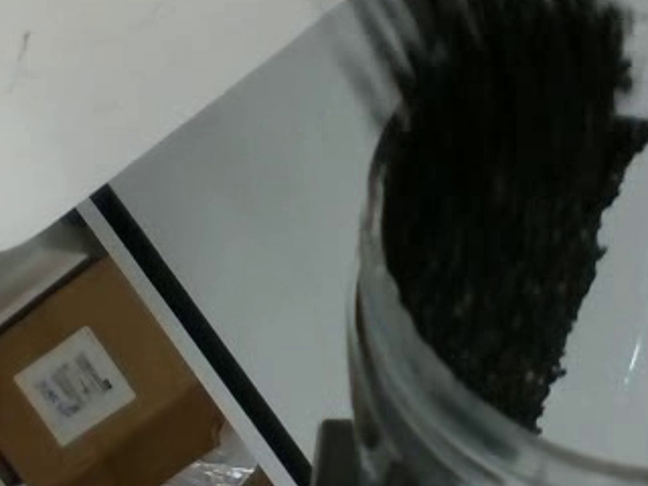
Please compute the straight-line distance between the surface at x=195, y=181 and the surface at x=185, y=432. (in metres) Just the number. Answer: 0.422
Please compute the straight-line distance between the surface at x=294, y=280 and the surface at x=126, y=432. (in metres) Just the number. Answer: 0.435
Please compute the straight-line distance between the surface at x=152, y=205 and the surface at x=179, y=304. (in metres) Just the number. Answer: 0.097
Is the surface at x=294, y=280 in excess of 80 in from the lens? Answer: no
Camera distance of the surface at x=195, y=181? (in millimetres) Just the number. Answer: 1037
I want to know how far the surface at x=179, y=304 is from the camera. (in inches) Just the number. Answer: 39.5
